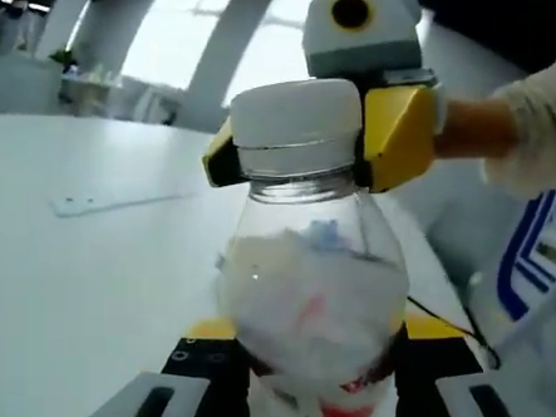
> Looking from the bottle in the image, is the white cap seen at (294, 128) up or down?
a: down b: up
b: up
> Is the white cap seen at (294, 128) small enough across to fit between gripper fingers set to 0.04 m?
a: Yes b: No
a: Yes
